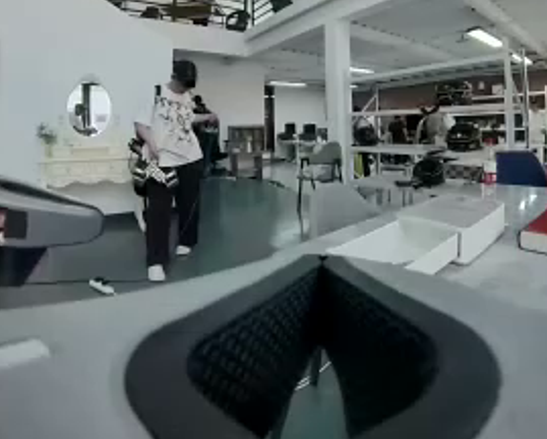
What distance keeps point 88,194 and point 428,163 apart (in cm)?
357.6

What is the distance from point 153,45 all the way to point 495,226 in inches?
146.60

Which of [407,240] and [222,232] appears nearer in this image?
[407,240]

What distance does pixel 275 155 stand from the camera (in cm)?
619.3

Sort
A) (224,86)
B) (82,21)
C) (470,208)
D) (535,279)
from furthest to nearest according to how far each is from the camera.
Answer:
1. (224,86)
2. (82,21)
3. (470,208)
4. (535,279)

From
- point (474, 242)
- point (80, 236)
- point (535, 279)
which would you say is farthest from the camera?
point (474, 242)

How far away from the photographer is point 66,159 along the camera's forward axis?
296.1cm

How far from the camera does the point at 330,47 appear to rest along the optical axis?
331.1 centimetres

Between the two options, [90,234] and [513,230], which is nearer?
[90,234]

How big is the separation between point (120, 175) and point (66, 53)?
4.611 ft

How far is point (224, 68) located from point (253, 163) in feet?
6.523

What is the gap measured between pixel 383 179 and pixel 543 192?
2493 mm

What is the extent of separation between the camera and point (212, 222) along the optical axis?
3726 mm

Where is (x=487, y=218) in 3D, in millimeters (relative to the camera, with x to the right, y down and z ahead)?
(501, 28, 648)

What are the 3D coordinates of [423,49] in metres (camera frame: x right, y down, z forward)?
(2.651, -2.872, 4.391)

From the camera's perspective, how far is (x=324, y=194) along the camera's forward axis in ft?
4.002

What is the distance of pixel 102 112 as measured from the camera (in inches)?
120.87

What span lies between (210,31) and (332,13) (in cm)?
256.1

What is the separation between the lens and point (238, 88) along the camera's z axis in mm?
5663

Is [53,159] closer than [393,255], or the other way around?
[393,255]

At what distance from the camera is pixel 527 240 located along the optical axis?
1.978ft

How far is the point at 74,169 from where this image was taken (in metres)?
3.025

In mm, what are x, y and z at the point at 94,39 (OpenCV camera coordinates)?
(-2012, -1743, 2748)
